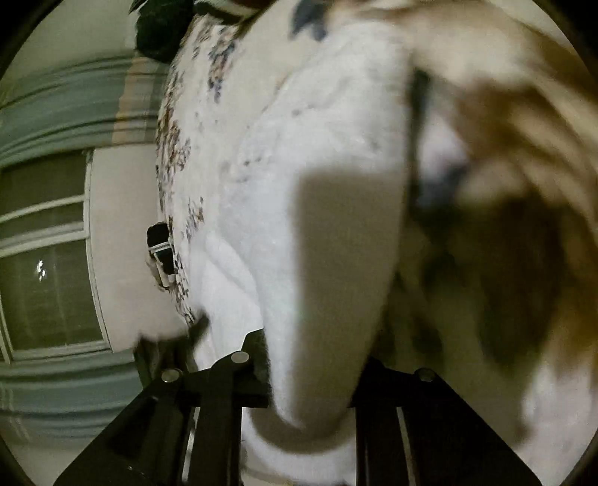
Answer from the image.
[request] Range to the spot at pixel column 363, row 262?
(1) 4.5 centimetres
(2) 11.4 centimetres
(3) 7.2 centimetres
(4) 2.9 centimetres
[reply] 3
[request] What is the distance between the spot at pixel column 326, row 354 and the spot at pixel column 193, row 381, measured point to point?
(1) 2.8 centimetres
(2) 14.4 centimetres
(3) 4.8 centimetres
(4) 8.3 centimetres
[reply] 3
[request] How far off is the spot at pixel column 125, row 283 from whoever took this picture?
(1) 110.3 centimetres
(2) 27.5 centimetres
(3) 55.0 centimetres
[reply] 1
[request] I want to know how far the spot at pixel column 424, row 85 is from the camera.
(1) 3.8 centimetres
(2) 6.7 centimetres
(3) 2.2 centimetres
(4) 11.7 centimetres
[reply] 2
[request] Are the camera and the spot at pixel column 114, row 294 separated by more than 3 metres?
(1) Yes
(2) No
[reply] 2
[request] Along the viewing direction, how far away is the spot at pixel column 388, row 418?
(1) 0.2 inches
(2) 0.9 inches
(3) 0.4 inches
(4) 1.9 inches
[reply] 4
